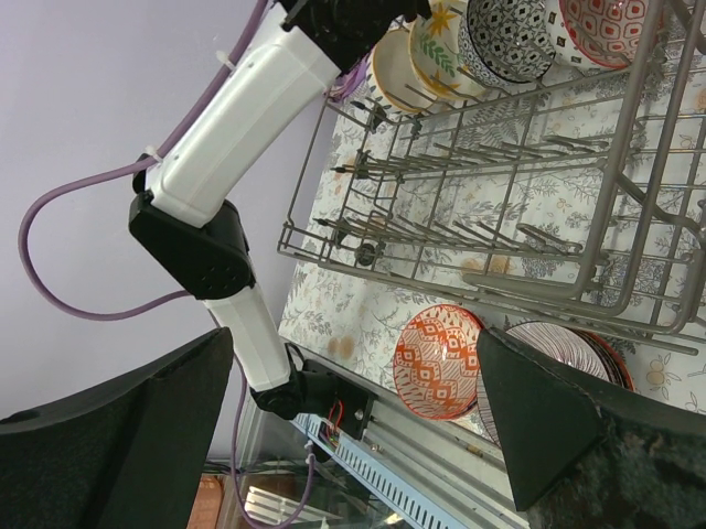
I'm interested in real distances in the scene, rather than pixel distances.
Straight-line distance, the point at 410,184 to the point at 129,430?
Approximately 63.5cm.

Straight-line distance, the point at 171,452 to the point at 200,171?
Approximately 29.8cm.

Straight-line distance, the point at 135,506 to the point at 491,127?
Approximately 58.3cm.

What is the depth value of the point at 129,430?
Approximately 7.1cm.

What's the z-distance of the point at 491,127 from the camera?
Approximately 56.5cm.

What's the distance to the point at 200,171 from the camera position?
Approximately 34.6cm.

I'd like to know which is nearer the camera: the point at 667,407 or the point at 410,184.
The point at 667,407.

